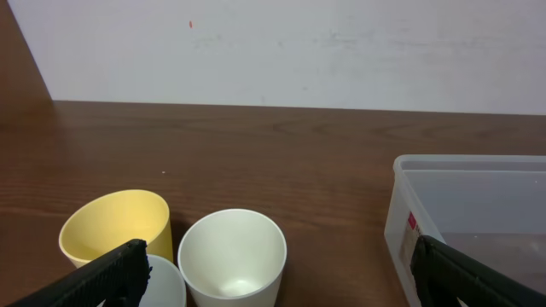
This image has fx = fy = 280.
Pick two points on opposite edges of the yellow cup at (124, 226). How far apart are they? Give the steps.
Actual size: about 7.9 cm
Opposite edges: (61, 231), (170, 224)
Size in pixels = sqrt((170 - 61)^2 + (231 - 224)^2) = 109 px
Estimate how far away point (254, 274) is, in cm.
25.1
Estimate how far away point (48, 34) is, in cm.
55.5
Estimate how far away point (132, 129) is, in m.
0.53
